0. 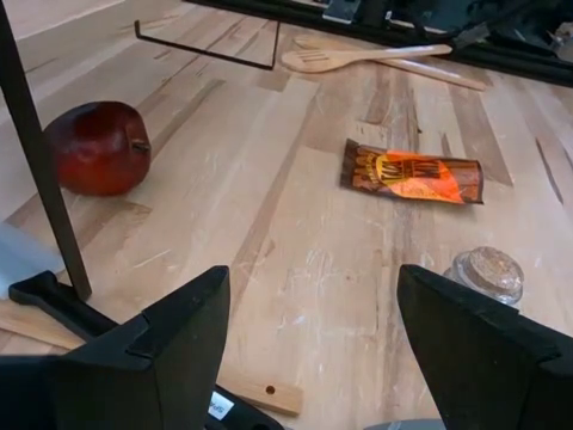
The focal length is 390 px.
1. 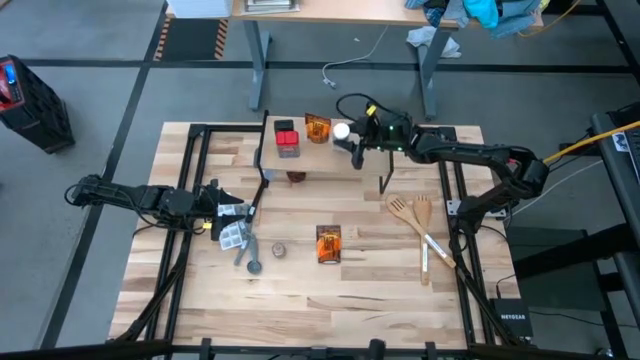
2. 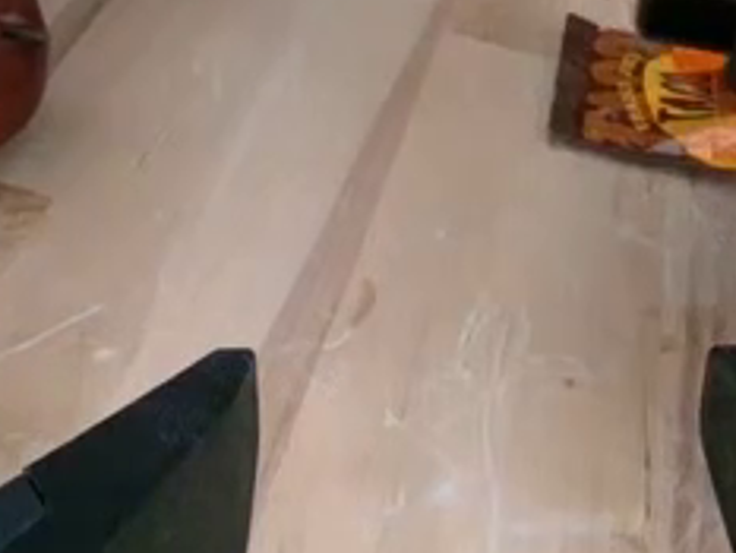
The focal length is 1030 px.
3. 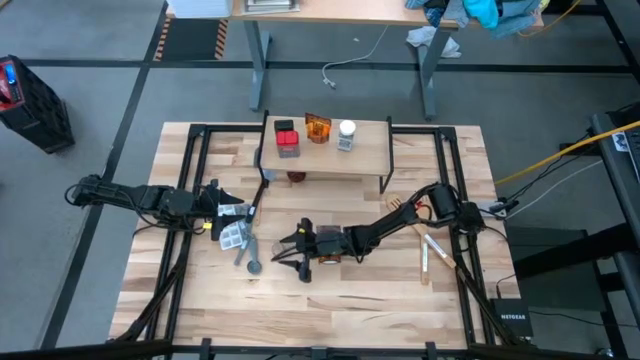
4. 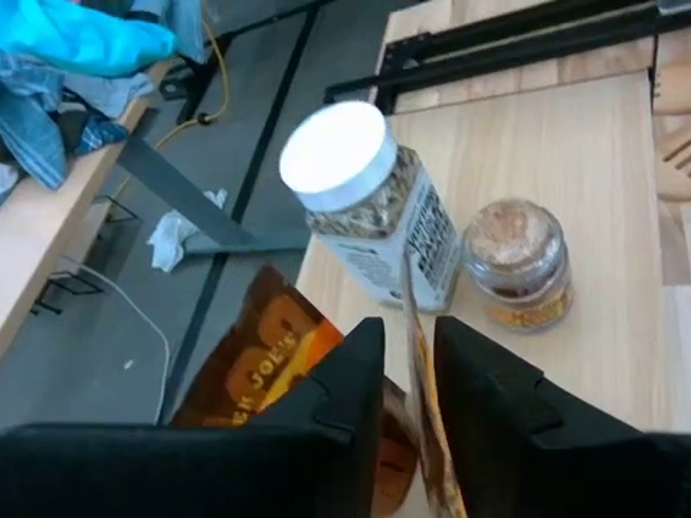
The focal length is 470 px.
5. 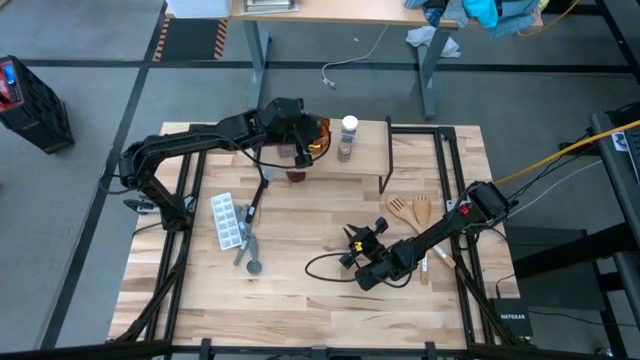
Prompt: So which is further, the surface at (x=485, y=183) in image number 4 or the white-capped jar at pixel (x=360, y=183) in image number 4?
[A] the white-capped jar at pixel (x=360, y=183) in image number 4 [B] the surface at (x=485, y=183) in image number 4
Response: [B] the surface at (x=485, y=183) in image number 4

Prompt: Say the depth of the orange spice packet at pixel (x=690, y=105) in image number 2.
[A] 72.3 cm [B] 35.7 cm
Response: [B] 35.7 cm

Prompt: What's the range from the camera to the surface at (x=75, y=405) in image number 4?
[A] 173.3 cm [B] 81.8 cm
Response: [A] 173.3 cm

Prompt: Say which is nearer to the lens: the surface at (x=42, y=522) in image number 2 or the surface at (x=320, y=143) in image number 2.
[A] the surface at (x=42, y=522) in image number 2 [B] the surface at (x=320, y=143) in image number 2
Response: [A] the surface at (x=42, y=522) in image number 2

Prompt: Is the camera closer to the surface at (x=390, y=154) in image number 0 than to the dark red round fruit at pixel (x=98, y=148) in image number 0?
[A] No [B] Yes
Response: [A] No

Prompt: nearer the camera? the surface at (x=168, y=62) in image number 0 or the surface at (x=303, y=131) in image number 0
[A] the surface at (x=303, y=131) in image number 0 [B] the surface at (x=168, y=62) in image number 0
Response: [A] the surface at (x=303, y=131) in image number 0

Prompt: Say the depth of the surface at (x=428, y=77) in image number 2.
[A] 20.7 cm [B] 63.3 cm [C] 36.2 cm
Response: [C] 36.2 cm

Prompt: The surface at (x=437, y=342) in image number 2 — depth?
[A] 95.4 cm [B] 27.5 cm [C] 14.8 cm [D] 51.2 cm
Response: [B] 27.5 cm

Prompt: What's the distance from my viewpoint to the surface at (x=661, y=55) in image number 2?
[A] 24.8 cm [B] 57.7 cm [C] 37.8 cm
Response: [C] 37.8 cm

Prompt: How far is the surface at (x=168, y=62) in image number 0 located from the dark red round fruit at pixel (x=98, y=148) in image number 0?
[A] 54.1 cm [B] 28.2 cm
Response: [B] 28.2 cm

